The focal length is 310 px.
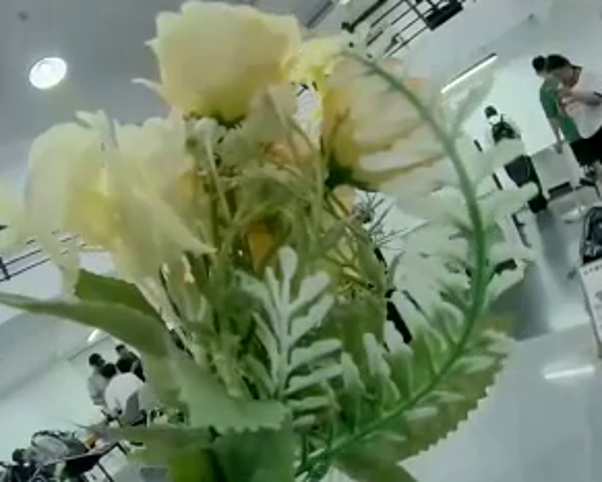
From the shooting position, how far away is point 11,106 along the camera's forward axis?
11.438 feet

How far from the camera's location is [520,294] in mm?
2105

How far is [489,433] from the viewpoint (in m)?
0.31

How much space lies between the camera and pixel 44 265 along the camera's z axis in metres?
3.36

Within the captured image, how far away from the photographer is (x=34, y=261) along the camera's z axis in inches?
131.31

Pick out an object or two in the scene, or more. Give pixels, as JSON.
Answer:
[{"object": "yellow flowers", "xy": [245, 197]}]

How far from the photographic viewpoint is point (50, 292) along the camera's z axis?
10.447ft

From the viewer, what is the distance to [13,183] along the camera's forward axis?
375.4 centimetres

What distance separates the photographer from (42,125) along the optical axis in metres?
4.08
